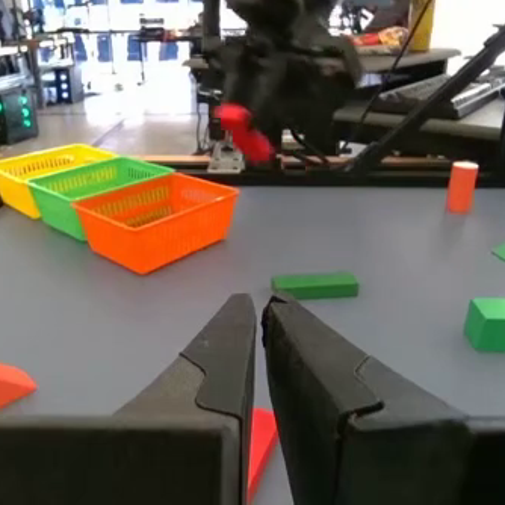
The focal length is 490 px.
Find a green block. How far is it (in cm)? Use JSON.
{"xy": [496, 318], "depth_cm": 35.2}
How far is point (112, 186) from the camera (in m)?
0.668
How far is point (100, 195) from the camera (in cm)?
53.1
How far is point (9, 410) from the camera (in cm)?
31.9
